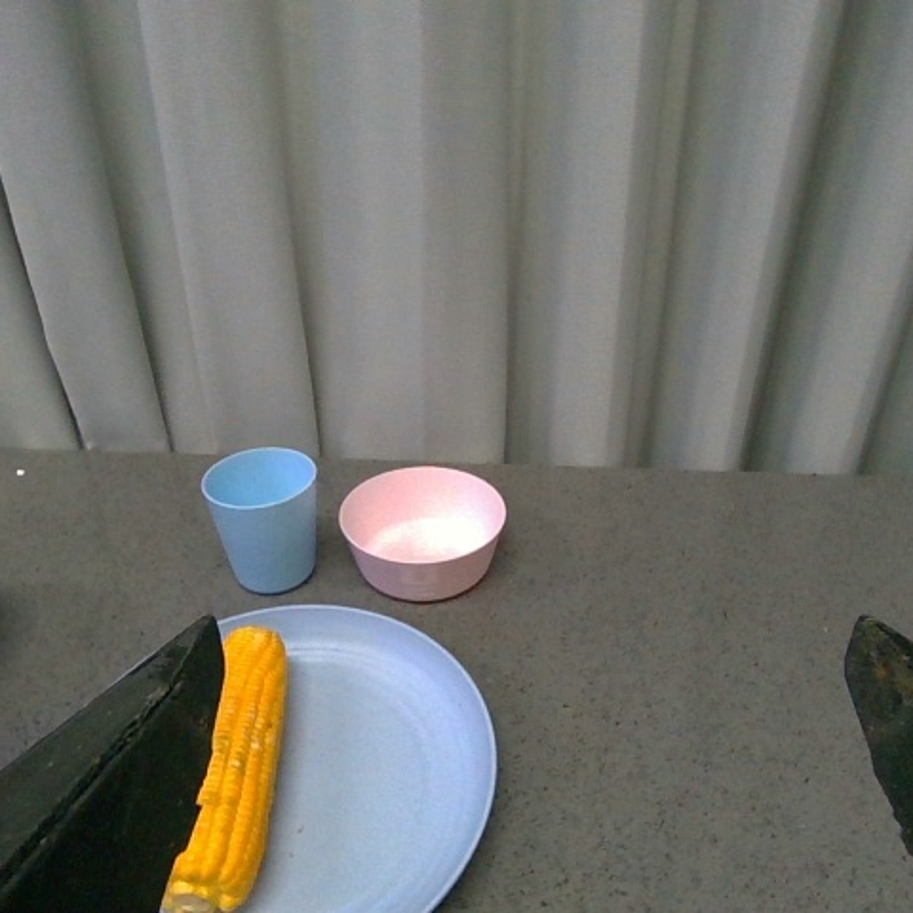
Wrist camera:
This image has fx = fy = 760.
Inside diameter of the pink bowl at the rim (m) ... 0.111
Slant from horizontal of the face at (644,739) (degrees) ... 0
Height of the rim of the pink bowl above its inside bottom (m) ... 0.042
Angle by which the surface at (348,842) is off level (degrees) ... 0
